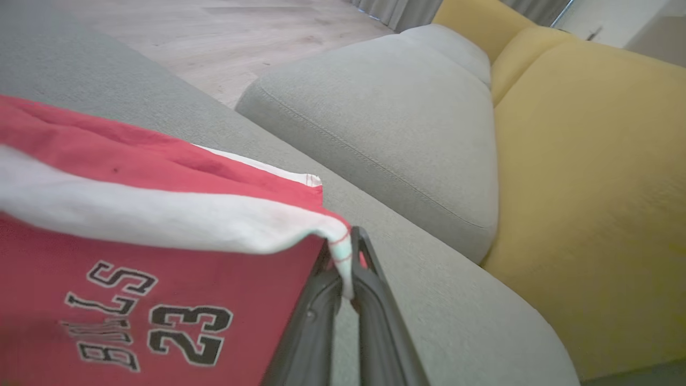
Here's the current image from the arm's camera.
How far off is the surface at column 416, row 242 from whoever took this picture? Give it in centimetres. The camera is 32.1 centimetres from the surface at column 416, row 242.
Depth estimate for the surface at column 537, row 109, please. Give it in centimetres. About 73.6 centimetres.
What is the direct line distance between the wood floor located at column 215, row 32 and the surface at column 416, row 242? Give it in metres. Around 1.520 metres, point to point.
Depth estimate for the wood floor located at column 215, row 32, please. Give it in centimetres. Around 127.8 centimetres.
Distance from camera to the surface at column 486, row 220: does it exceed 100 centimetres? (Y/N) N
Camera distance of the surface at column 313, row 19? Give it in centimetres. Around 201.8 centimetres.
